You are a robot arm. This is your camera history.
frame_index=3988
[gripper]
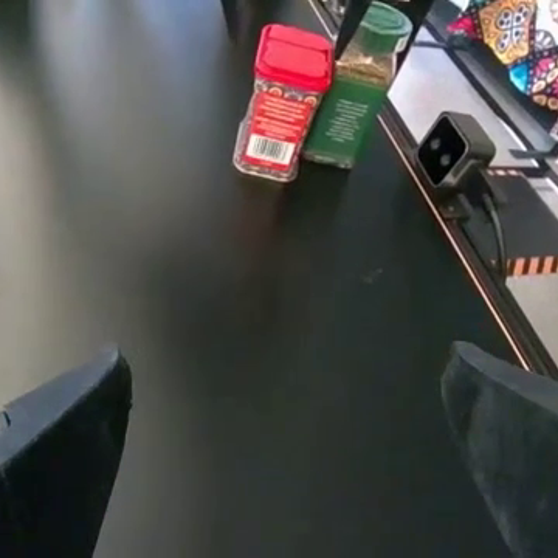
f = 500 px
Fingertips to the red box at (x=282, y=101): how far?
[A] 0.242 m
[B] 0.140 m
[A]
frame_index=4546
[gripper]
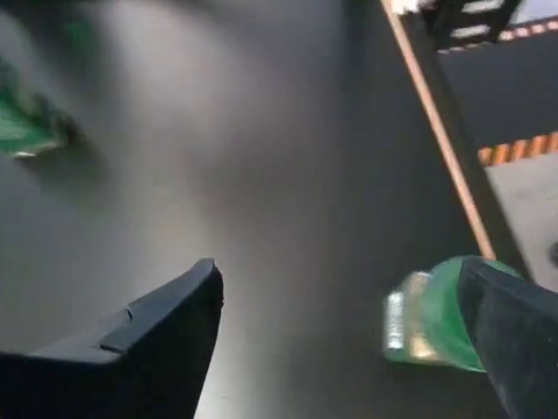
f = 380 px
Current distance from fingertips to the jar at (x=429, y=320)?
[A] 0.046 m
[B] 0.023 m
[A]
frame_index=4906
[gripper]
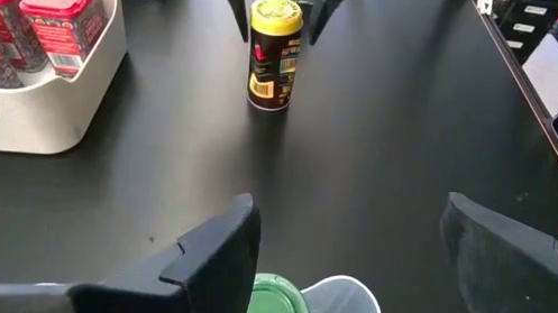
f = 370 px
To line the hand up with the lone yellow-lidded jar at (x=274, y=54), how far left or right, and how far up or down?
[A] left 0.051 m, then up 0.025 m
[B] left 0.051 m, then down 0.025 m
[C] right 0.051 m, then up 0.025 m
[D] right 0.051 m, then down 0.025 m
[A]
